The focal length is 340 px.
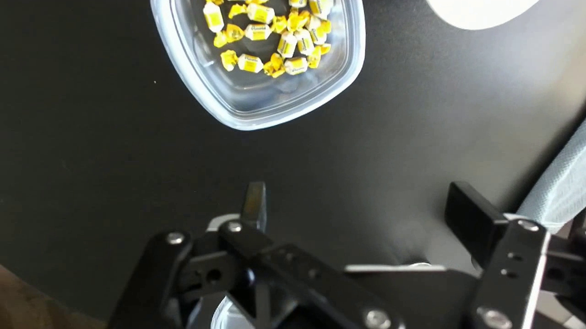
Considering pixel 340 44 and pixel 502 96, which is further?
pixel 502 96

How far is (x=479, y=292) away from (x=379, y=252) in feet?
1.770

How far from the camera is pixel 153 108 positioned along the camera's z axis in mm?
354

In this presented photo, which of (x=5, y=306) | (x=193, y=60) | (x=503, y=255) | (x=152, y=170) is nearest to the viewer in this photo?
(x=503, y=255)

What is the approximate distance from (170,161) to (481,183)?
1.571 feet

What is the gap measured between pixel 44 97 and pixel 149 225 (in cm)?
19.2

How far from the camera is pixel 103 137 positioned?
1.178 ft

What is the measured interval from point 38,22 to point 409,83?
38.0 centimetres

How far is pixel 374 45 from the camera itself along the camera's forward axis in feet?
1.222

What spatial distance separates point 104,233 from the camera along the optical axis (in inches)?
17.06

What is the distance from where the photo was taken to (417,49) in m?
0.388

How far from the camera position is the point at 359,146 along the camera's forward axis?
44.7 centimetres

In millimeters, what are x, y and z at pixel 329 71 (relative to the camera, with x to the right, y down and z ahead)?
(36, -98, 347)

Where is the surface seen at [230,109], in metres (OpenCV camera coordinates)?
(-0.063, -0.055, 0.332)

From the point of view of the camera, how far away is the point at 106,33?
30.5 centimetres

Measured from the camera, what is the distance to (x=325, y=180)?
18.35 inches

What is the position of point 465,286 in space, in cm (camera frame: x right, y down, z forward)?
(4.5, 3.2, 8.9)

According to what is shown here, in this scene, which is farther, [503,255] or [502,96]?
[502,96]

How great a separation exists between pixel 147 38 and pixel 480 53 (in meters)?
0.378

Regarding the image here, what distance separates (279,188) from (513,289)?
0.383 meters

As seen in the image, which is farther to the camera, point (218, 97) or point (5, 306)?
point (5, 306)

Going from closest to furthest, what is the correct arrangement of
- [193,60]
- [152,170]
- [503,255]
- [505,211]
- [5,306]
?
[503,255], [193,60], [152,170], [505,211], [5,306]

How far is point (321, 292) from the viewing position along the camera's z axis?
78mm
